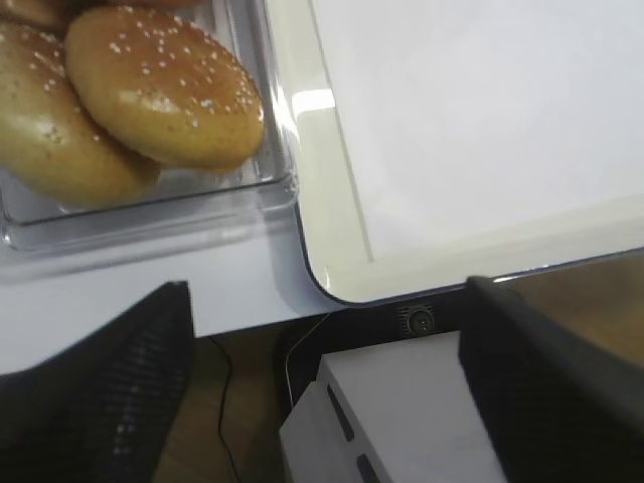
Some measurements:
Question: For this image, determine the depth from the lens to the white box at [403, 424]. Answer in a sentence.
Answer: From the lens, the white box at [403, 424] is about 716 millimetres away.

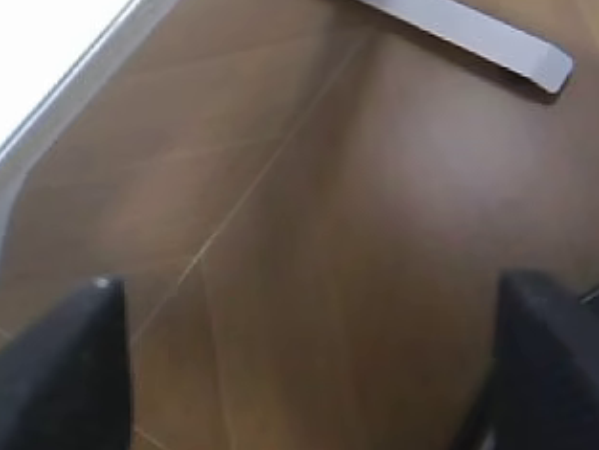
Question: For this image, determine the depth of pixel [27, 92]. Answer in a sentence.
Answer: From the lens, pixel [27, 92] is about 287 millimetres away.

